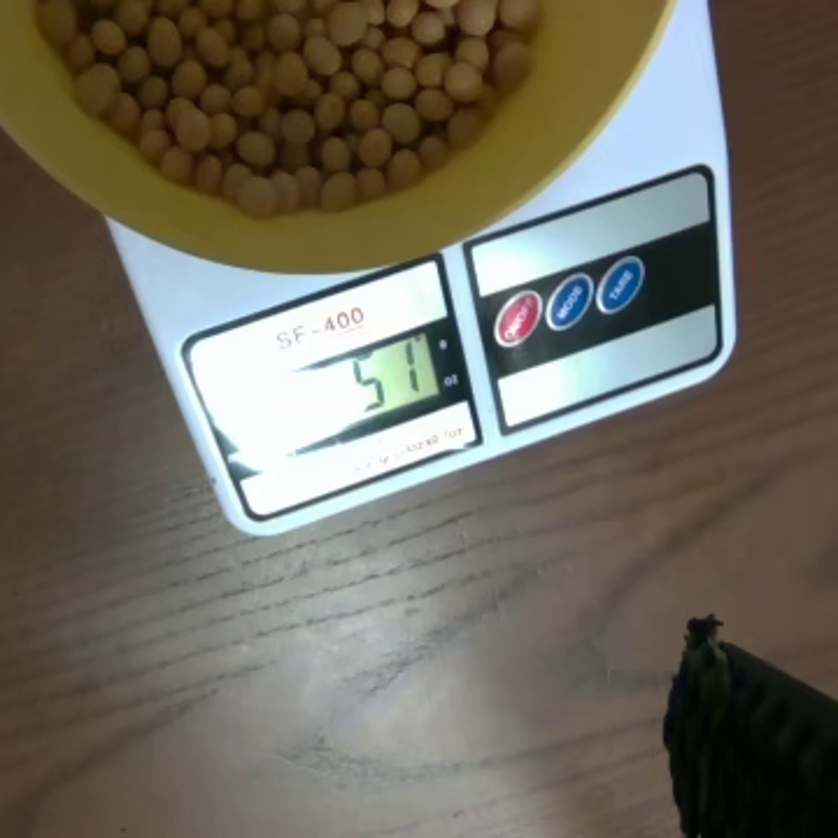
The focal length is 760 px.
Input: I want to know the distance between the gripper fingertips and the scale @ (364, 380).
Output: 10.9 centimetres
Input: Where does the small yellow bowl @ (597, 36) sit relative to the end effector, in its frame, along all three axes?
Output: 4.8 centimetres to the right, then 7.5 centimetres up, then 7.4 centimetres forward
